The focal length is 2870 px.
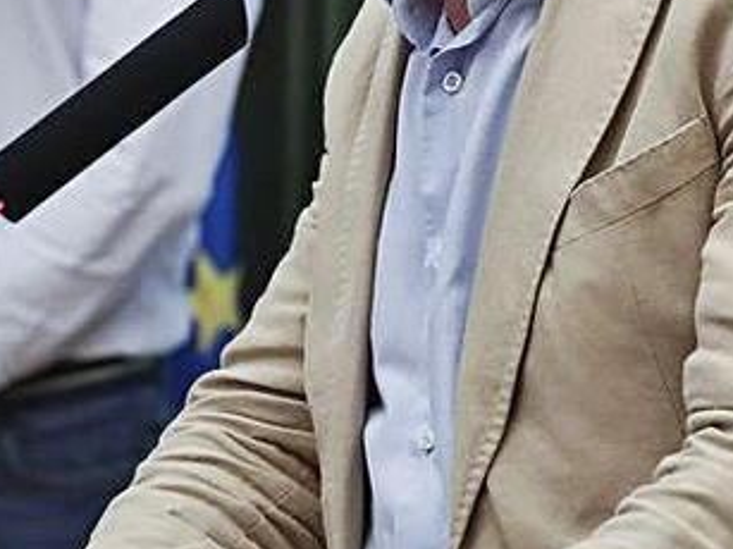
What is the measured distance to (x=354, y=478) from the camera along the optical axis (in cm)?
170

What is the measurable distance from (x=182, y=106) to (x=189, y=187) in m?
0.10

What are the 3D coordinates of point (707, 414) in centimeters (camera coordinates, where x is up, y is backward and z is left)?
(-7, -143, -17)

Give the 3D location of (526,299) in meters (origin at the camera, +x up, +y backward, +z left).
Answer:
(-0.01, -1.56, -0.09)

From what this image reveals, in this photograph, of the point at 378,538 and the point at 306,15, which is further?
the point at 306,15

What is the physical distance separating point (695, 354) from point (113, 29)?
1.98 metres

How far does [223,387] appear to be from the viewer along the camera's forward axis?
187 centimetres

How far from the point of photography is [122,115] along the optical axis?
61.9 inches

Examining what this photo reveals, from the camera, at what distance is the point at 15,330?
128 inches

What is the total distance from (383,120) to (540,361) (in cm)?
27

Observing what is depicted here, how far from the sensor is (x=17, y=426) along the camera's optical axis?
10.9ft

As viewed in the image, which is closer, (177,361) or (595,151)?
(595,151)

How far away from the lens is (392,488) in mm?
1678

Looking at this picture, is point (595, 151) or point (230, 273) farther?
point (230, 273)

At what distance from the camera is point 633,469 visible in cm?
155

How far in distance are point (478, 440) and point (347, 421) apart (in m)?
0.15

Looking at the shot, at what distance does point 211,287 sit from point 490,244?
2355mm

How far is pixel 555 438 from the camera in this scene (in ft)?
5.12

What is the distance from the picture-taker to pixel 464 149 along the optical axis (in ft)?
5.52

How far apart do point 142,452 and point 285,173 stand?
880 millimetres

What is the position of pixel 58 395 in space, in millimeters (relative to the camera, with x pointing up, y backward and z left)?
(-140, -3340, 359)
